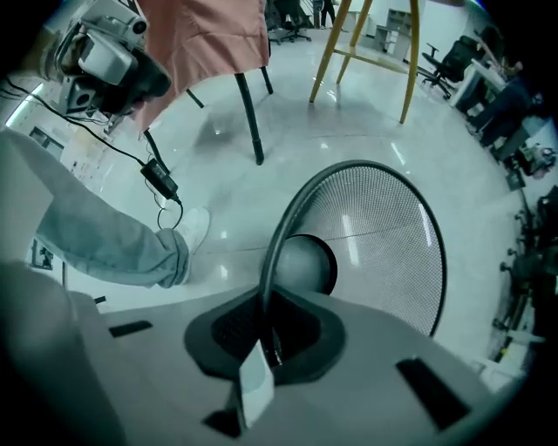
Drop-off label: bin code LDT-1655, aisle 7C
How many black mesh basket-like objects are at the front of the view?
Just one
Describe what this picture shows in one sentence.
A wide-angle view of a room with a shiny pale floor shows a black mesh basket-like object held at the gripper, a person's leg and white shoe on the left, a pink-covered piece of furniture with black legs, a yellow stand, and office chairs in the background.
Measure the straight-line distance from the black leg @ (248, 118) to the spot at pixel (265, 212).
12.0 in
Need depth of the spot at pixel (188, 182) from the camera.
19.5 in
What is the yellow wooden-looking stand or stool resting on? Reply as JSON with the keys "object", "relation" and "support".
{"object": "yellow stand or stool", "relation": "on", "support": "floor"}
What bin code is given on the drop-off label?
LDT-1655
